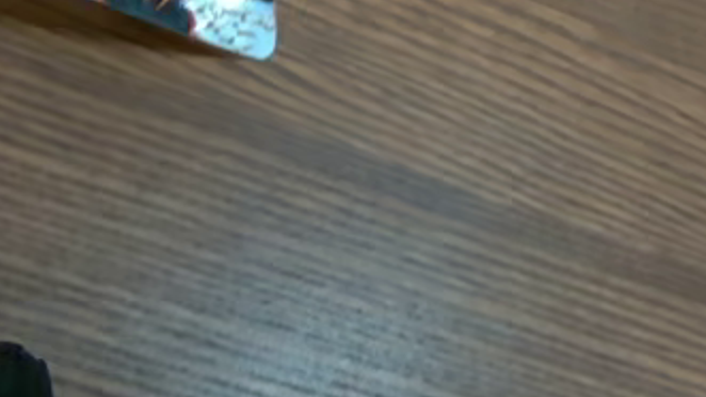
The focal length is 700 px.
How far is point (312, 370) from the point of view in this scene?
15.0 centimetres

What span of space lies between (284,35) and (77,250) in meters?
0.07

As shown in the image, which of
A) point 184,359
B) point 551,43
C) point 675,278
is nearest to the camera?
point 184,359

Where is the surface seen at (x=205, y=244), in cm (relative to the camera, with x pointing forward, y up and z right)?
(15.4, -1.0, -3.2)

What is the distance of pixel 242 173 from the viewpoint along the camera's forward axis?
163 mm

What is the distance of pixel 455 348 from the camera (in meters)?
0.16

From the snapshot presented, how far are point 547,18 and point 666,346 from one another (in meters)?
0.10

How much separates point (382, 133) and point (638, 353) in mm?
86

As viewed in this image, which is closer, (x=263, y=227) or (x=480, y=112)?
(x=263, y=227)

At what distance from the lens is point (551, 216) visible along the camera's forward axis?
18.5 cm

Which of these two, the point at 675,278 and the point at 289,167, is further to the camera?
the point at 675,278

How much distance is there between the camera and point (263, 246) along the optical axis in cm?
15.8

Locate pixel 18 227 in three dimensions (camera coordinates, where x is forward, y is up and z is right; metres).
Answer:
(0.144, -0.006, -0.068)

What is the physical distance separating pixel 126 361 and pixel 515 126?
0.12 m

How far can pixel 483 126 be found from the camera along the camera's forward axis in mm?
189

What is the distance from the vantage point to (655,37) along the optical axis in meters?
0.23

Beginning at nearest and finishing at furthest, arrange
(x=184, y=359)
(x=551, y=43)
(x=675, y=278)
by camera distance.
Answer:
(x=184, y=359) < (x=675, y=278) < (x=551, y=43)

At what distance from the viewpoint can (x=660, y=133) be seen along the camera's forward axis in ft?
0.69

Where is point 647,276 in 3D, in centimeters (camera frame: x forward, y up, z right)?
(18.7, -2.1, 8.0)

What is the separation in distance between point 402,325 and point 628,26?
13.4 centimetres

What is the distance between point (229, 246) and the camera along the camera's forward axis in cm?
15.6

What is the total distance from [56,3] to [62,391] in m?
0.09

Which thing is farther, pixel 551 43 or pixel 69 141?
pixel 551 43
